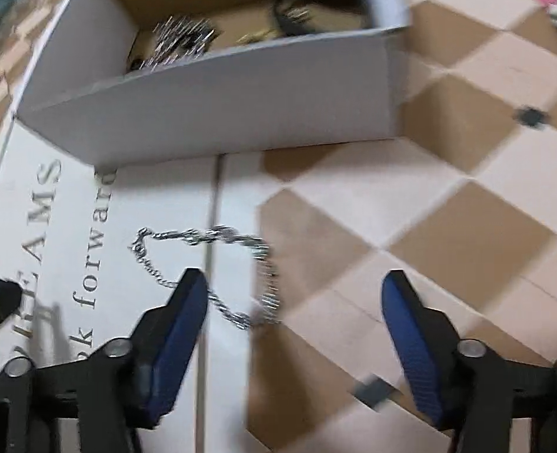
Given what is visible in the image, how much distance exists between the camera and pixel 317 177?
16.5cm

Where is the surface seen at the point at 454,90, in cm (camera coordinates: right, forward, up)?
(8.8, 15.6, 6.6)

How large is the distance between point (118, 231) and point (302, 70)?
13.3 cm

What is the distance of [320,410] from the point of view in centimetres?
13.6

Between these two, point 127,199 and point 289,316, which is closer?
point 289,316

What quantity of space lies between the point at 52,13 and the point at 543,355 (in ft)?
1.700

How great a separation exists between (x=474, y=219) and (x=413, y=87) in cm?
7.3

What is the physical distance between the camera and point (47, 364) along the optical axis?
178 mm

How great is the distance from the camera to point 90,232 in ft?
0.634

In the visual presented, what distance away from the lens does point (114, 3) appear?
7.85 inches

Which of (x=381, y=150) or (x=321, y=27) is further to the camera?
(x=321, y=27)

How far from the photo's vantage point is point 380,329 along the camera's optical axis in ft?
0.457

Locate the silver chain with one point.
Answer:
[222, 233]

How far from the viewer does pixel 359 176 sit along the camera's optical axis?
15.9 centimetres

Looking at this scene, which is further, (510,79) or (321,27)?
(321,27)

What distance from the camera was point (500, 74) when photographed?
0.151 m

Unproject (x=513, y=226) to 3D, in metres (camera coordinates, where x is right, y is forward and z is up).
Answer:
(0.101, 0.133, -0.003)

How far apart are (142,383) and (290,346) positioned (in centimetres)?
8.4
